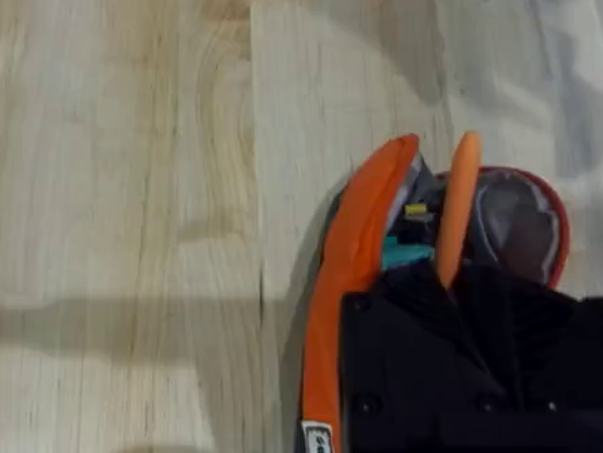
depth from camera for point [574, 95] 36.9 cm
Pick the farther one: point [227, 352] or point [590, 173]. Point [590, 173]
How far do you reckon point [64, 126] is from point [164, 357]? 14.3 cm
